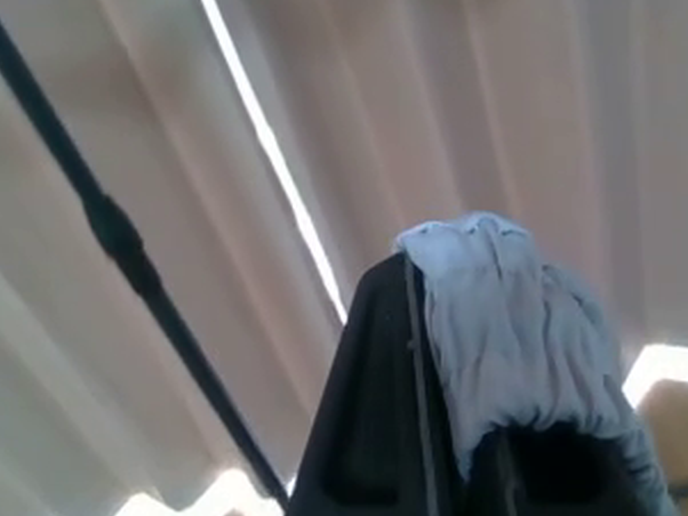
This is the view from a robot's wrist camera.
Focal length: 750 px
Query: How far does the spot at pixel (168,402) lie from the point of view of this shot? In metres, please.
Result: Its depth is about 1.16 metres.
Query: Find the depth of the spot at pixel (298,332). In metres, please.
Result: About 1.08 metres from the camera.
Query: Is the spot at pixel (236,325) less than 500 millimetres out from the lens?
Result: No.
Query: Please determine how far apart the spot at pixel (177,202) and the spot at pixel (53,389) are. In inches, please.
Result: 15 inches or so.
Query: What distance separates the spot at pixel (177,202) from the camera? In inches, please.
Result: Maybe 37 inches.
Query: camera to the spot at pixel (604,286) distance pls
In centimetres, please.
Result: It's roughly 108 centimetres from the lens.
